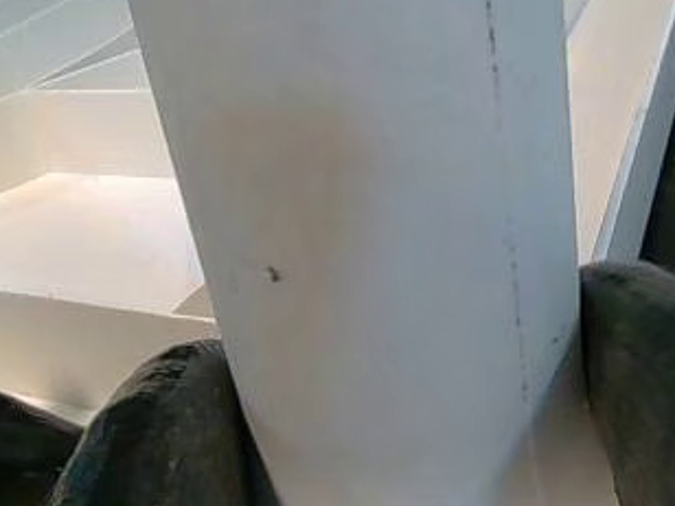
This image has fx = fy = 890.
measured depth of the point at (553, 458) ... 85 mm
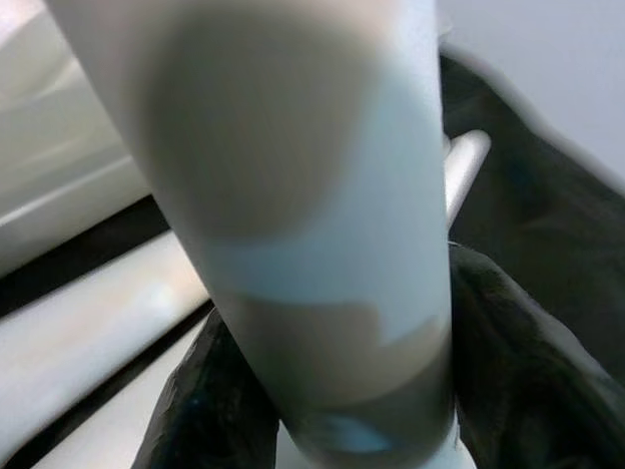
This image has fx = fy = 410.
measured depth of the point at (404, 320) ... 56 mm
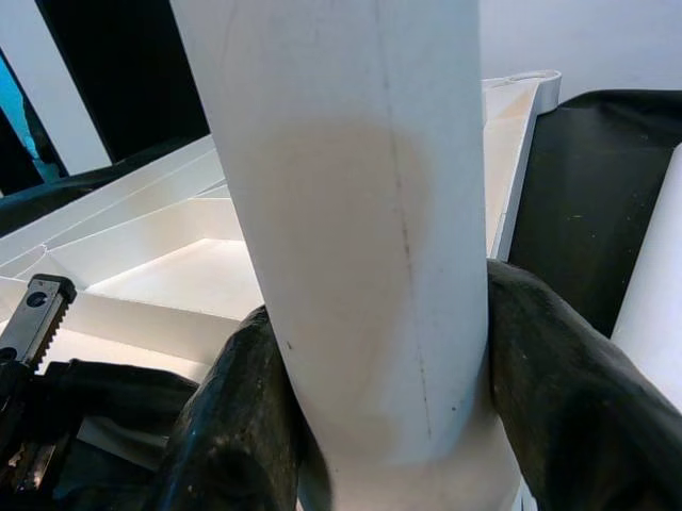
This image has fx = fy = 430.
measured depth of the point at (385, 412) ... 65 mm
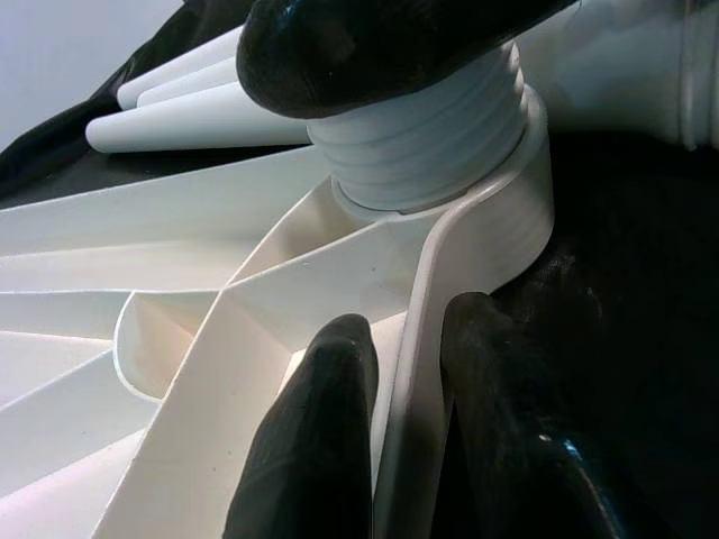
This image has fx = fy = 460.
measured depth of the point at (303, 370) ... 76 mm
